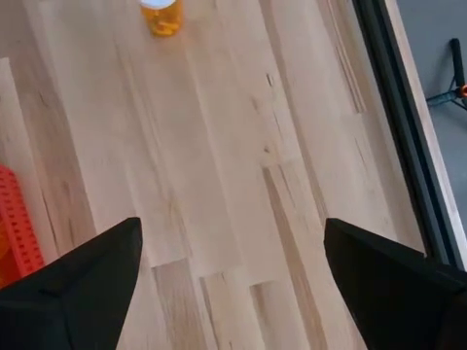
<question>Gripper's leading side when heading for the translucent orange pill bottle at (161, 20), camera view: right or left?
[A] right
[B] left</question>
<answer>B</answer>
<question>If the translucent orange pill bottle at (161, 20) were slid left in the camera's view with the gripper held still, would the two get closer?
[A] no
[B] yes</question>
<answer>A</answer>
